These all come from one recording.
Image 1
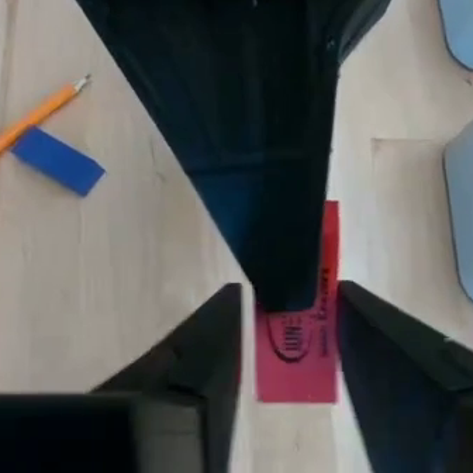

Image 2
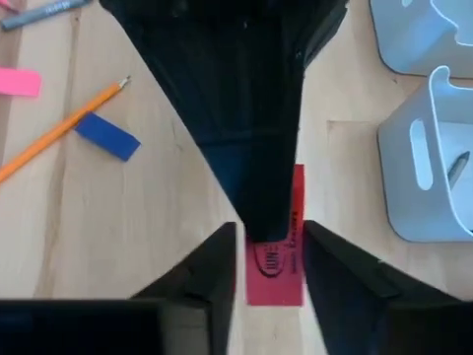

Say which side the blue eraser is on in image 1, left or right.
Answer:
left
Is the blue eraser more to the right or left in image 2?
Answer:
left
